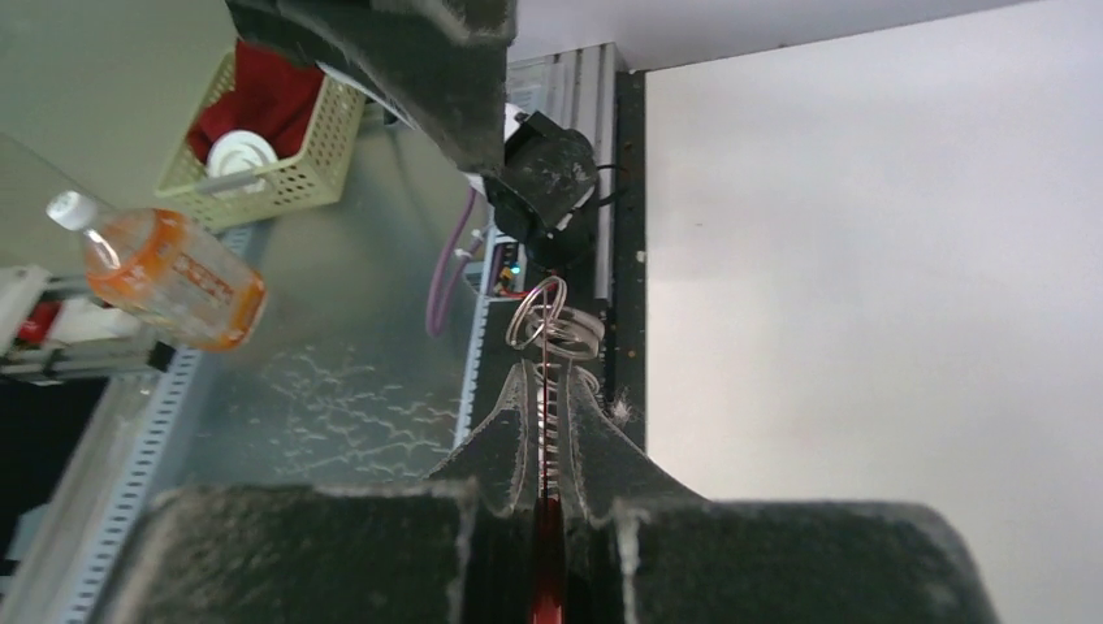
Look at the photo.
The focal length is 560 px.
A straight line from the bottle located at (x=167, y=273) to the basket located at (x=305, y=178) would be 7 in long.
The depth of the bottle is 20 in.
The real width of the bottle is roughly 4 in.
